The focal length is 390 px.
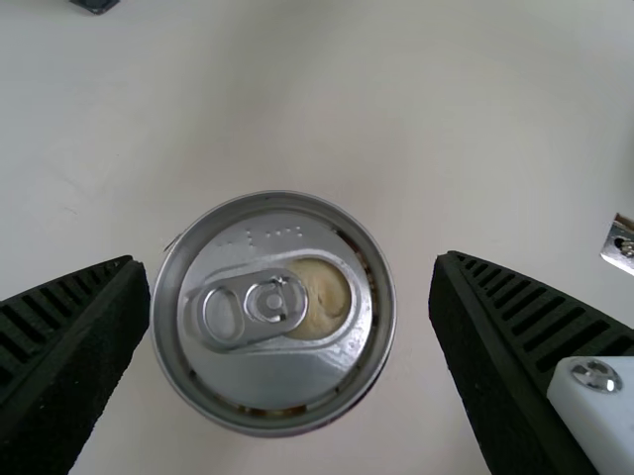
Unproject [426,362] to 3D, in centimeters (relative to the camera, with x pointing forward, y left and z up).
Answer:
(22.5, -6.4, -7.7)

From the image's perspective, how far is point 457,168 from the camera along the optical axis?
27.4 centimetres

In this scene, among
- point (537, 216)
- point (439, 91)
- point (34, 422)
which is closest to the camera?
point (34, 422)

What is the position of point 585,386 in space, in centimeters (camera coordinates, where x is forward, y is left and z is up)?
(6.1, -4.3, -2.5)

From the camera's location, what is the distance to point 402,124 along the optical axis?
0.939ft

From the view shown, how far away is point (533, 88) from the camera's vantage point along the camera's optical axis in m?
0.304

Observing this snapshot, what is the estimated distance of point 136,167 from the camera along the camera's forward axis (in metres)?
0.266

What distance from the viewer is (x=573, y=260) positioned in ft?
0.825

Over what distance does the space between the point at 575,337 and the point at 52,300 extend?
11.5 centimetres

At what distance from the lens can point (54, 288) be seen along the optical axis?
9.4cm

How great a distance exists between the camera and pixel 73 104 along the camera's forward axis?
0.930ft

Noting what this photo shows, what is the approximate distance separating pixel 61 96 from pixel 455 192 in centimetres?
29.6

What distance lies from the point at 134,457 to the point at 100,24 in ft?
1.052

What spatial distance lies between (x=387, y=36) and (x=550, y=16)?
0.149m

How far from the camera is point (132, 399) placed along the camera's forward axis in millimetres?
213

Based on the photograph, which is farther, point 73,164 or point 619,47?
point 619,47

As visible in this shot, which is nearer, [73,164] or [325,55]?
[73,164]
